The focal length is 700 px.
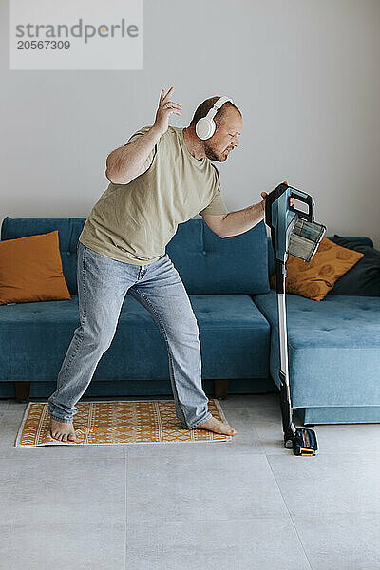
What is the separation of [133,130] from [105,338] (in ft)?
5.64

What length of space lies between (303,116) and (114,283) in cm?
199

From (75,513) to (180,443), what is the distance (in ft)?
2.16

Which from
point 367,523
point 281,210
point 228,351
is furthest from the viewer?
point 228,351

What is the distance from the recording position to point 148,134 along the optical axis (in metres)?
2.29

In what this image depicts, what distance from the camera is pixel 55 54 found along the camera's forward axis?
392 centimetres

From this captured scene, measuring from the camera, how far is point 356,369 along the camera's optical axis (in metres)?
2.84

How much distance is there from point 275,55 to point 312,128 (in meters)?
0.47

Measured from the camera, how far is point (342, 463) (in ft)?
8.61

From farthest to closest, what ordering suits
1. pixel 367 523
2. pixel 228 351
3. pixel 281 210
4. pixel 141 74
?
pixel 141 74, pixel 228 351, pixel 281 210, pixel 367 523

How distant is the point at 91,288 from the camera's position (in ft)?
8.66

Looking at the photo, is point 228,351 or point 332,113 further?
point 332,113

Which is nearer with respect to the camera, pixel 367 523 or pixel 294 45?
pixel 367 523

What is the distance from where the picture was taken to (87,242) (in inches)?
104

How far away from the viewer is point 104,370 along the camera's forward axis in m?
3.13

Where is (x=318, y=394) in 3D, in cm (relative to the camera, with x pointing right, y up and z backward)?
(52, -44, -284)

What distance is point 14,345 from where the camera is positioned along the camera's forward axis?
3094mm

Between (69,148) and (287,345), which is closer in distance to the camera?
(287,345)

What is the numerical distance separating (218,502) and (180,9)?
9.15 feet

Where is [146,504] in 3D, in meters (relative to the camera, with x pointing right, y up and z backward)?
(-0.14, -0.72, -2.29)

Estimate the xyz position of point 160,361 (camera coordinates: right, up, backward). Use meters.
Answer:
(-0.13, -0.34, -3.13)

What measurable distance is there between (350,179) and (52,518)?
9.06ft

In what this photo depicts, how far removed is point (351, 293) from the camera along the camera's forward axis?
3707mm
